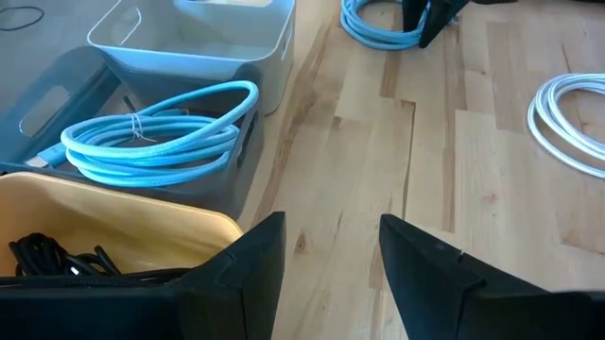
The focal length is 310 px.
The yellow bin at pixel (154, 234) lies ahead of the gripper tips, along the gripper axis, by 108 millimetres.
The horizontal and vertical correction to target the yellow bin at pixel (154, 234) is 127 millimetres to the left and 69 millimetres down.
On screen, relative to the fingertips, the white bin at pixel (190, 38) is higher.
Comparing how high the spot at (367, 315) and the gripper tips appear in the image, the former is lower.
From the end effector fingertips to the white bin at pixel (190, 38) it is 418 millimetres.
